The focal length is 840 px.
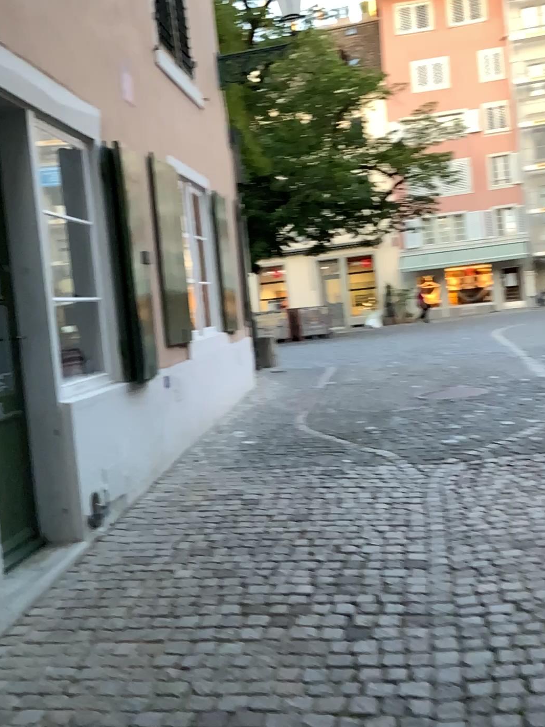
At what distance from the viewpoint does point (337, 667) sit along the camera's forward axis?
9.52ft

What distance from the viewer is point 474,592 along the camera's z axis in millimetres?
3375

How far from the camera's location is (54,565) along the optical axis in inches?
161

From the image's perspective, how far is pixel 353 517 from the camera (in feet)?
14.8

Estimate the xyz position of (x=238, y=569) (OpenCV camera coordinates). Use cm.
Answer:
(-15, 93, 389)

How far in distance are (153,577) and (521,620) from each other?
1.64m

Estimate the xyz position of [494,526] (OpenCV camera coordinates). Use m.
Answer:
(1.06, 0.77, 4.09)

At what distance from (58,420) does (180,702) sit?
1.92 m

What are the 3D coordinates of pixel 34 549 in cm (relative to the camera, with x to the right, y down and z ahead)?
(-118, 92, 424)

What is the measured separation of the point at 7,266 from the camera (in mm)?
4181

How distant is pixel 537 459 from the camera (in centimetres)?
489

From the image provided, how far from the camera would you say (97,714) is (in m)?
2.71

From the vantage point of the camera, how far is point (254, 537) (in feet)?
14.1

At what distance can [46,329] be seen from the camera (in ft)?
14.1
